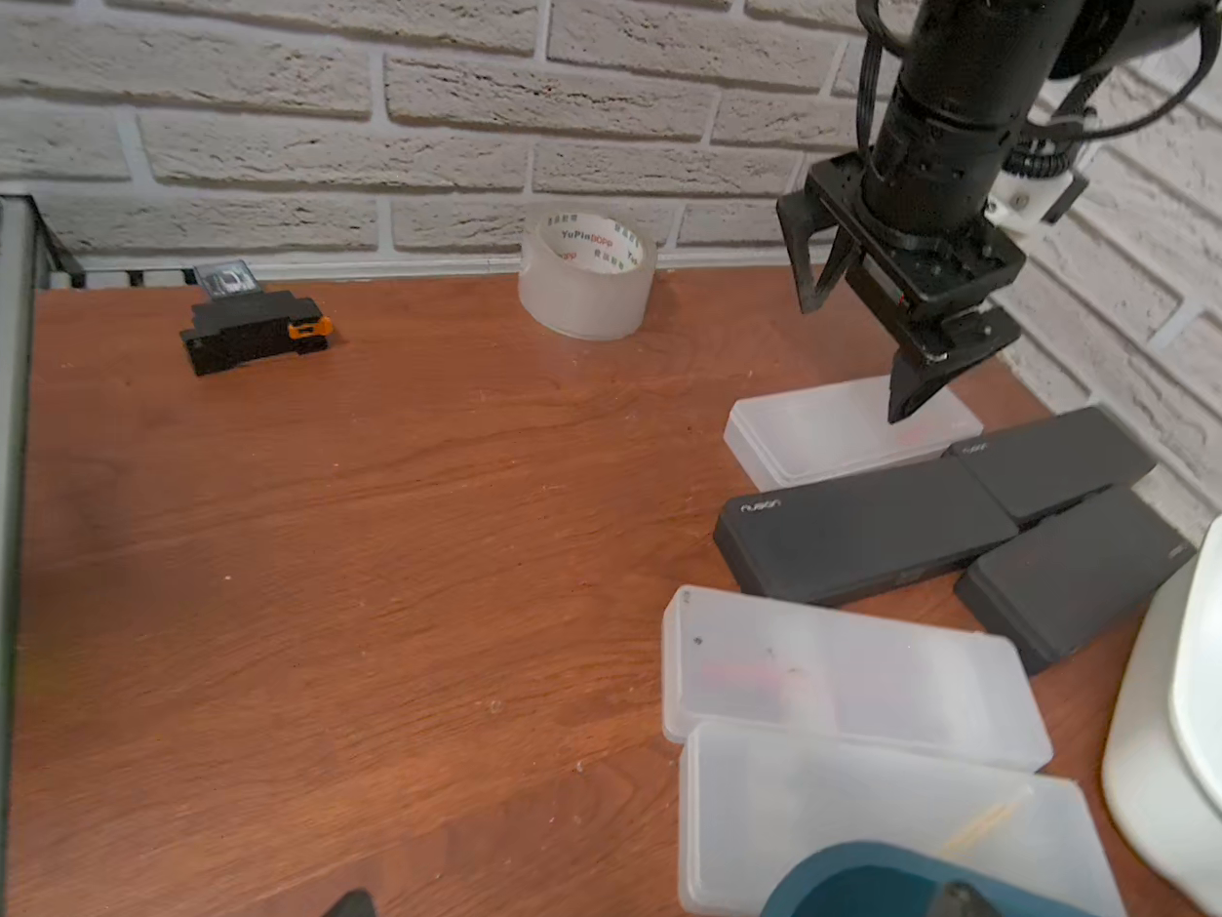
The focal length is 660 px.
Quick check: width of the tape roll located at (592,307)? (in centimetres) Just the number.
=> 9.1
